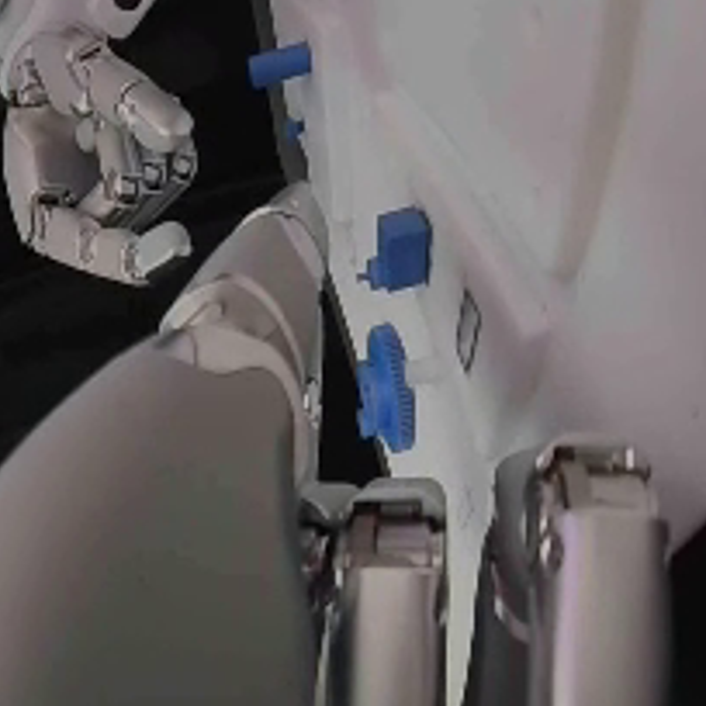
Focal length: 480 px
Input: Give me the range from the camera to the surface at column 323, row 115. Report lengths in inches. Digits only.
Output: 10.7
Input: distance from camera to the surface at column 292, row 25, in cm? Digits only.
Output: 29.0
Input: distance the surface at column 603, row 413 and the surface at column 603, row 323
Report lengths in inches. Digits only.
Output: 0.6
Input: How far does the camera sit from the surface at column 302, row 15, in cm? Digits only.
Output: 26.0
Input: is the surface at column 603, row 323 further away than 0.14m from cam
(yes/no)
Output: no
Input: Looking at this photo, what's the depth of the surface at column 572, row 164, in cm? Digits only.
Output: 9.0
